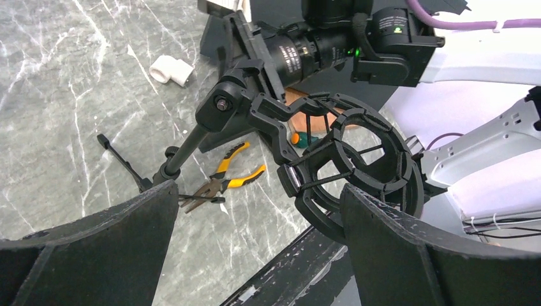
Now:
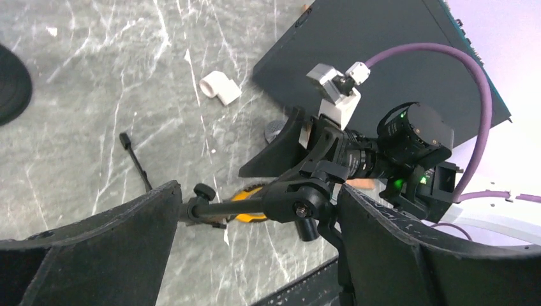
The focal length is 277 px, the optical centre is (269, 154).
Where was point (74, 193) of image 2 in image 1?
[59, 204]
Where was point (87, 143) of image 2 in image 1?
[57, 156]
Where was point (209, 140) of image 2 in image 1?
[177, 123]
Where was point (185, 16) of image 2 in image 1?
[115, 14]
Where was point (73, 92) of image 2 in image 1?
[27, 114]
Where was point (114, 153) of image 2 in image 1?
[86, 158]
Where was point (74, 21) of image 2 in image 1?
[5, 48]
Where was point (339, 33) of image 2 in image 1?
out of view
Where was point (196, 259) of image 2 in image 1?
[199, 234]
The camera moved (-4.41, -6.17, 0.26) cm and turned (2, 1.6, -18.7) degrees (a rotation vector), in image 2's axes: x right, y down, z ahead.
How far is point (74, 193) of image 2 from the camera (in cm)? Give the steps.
Same point in image 1: (59, 204)
Lens distortion: small
Without the rotation = (59, 204) rotated by (-2, -1.6, 18.7) degrees = (39, 142)
Shift in y = 142 − 193 = -51 px
Pixels from centre = 142 − 154 = -12 px
Depth = (focal length × move down − pixels from centre × move ahead) / shift = (277 × (-6.17) − (-12) × 0.26) / (-51) = (-1709.09 − (-3.12)) / (-51) = -1705.97 / (-51) = 33.5 cm
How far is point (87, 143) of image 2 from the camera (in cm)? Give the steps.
Same point in image 1: (57, 156)
Lens distortion: small
Without the rotation = (57, 156) rotated by (-2, -1.6, 18.7) degrees = (55, 95)
Shift in y = 95 − 143 = -48 px
Pixels from centre = 95 − 154 = -59 px
Depth = (focal length × move down − pixels from centre × move ahead) / shift = (277 × (-6.17) − (-59) × 0.26) / (-48) = (-1709.09 − (-15.34)) / (-48) = -1693.75 / (-48) = 35.3 cm
